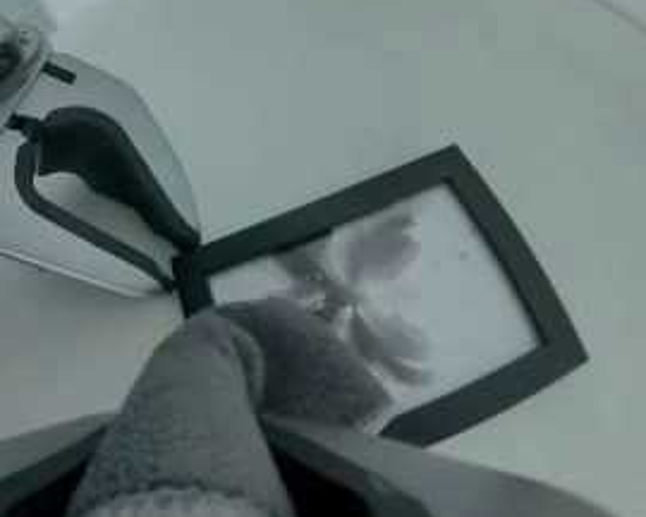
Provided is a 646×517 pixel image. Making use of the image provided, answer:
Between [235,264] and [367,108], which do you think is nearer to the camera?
[235,264]

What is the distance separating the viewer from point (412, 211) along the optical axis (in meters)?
0.179

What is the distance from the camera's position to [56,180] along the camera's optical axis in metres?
0.199

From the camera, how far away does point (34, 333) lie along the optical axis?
157mm

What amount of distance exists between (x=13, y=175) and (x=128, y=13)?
281 mm

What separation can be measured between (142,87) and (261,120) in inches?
4.24

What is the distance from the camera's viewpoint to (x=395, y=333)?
0.158 m

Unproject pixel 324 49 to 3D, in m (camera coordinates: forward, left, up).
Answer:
(0.232, -0.008, 0.142)

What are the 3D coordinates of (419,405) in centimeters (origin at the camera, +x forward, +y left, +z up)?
(14.7, -4.0, -5.8)

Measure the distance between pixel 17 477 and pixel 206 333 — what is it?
0.078 m

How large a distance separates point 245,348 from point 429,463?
0.072 metres

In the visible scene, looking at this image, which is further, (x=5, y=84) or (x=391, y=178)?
(x=391, y=178)

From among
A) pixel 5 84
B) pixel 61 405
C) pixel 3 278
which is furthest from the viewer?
pixel 3 278

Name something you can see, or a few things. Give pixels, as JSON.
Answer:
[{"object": "folded grey cloth", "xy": [204, 443]}]

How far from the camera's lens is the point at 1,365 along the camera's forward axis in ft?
0.489

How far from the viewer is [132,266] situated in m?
0.143

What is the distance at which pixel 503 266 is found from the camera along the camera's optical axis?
6.57 inches

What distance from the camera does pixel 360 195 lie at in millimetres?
179
